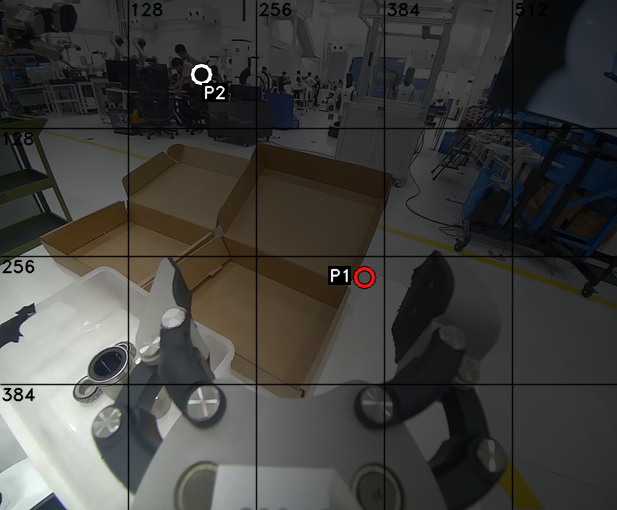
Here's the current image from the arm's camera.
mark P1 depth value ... 0.6 meters
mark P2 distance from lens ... 3.3 meters
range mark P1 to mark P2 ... 4.1 meters
